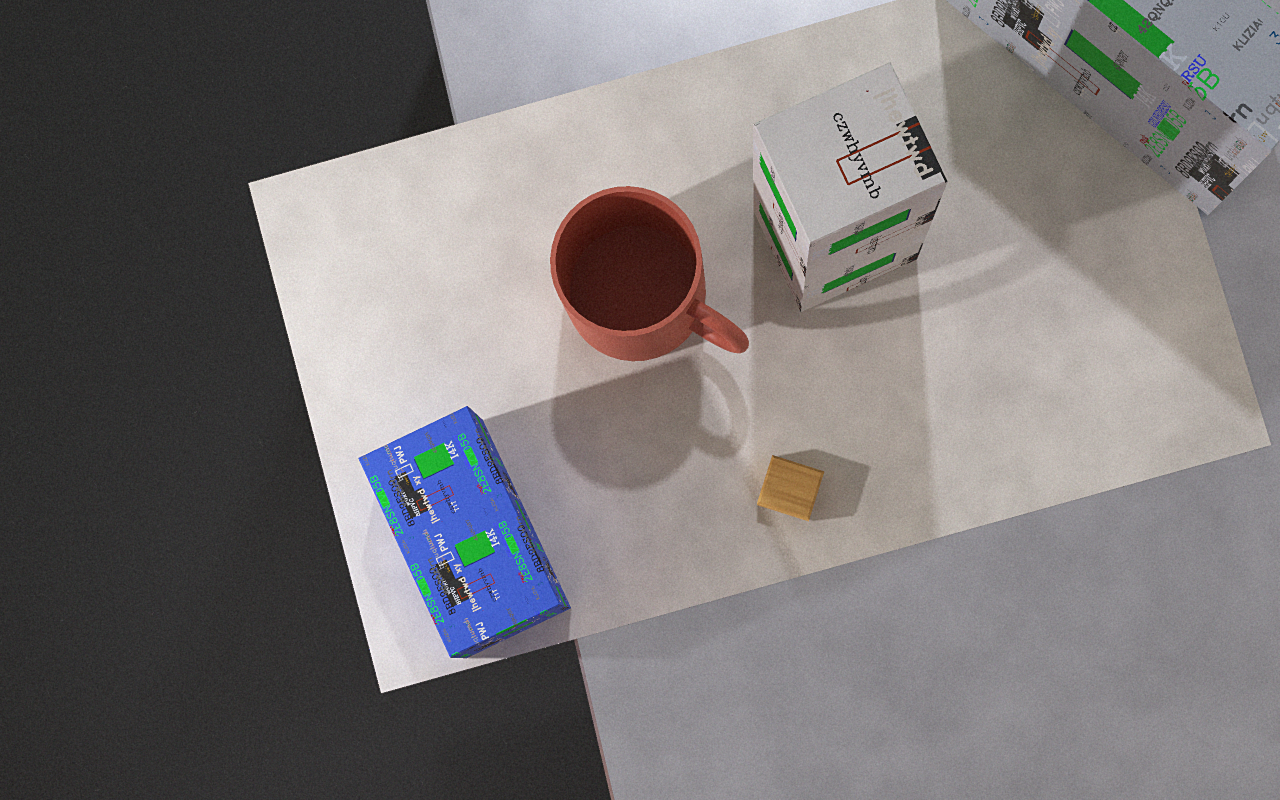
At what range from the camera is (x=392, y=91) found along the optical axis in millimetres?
2379

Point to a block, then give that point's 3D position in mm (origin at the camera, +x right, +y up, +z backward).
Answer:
[790,488], at (87, -51, -1364)

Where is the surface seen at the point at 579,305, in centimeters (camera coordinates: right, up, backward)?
(-3.6, 5.6, -139.3)

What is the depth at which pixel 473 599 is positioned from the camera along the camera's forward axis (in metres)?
1.30

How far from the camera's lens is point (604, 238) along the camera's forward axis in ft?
4.58

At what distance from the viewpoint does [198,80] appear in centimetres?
239.0

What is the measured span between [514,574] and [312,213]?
0.27 meters

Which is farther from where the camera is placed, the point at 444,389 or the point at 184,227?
the point at 184,227

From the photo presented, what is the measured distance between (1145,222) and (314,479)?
1149mm

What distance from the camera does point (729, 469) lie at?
54.40 inches

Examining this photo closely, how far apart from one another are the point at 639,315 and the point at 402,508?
18.8 centimetres

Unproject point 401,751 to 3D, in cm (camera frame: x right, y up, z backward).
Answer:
(-23.2, -34.2, -230.4)

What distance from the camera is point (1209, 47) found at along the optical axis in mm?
1222

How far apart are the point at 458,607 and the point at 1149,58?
1.551 feet

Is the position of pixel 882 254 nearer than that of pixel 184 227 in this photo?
Yes

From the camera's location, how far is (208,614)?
2.33m

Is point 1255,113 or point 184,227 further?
point 184,227

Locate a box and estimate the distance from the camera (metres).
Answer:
(464, 533), 1.308 metres

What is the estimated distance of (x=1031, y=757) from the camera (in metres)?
1.35
